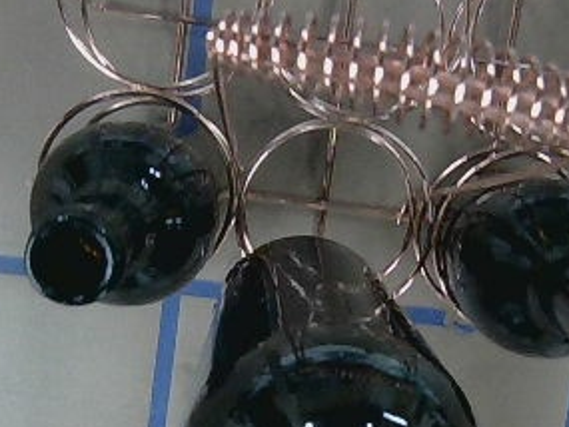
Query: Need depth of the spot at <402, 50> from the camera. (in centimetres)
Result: Somewhere near 18.5 cm.
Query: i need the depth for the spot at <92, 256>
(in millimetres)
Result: Looks like 256 mm.
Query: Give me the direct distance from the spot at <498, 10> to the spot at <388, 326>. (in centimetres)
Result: Just about 31.5 cm.
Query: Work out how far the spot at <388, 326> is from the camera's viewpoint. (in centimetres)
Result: Around 23.3 cm.
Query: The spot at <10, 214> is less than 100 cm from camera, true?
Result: yes
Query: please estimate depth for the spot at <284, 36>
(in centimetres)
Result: Maybe 19.1 cm.
